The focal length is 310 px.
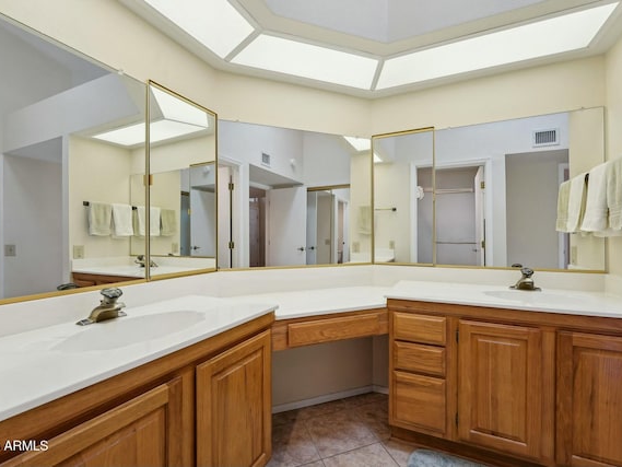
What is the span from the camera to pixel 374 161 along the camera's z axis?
7.86 feet

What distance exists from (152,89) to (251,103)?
2.15 ft

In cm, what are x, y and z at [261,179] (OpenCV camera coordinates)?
(-34, -37, 212)

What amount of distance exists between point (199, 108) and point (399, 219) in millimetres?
1575

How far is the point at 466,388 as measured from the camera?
1612mm

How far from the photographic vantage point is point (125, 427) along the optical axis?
0.86 metres

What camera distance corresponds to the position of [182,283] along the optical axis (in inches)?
69.5

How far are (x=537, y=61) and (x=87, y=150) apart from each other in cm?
255

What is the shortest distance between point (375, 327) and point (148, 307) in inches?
48.4

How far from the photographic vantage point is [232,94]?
81.2 inches

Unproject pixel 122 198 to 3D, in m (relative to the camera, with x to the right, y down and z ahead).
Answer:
(-0.92, -0.17, 1.53)

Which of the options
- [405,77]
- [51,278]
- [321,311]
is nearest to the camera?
[51,278]

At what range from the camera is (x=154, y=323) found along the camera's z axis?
1.39 metres

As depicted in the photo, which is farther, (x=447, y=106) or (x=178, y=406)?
(x=447, y=106)

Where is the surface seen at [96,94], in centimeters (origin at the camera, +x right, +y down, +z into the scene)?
(-94, -61, 137)

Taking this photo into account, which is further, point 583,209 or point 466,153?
point 466,153

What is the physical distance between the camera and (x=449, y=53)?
192cm

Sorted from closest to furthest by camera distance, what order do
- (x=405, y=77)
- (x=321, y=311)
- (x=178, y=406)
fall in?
(x=178, y=406)
(x=321, y=311)
(x=405, y=77)

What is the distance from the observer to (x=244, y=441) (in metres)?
1.33

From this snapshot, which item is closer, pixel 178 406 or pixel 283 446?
pixel 178 406

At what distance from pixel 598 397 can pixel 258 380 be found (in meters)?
1.56

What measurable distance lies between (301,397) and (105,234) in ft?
5.52

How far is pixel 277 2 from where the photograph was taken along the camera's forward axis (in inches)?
62.3
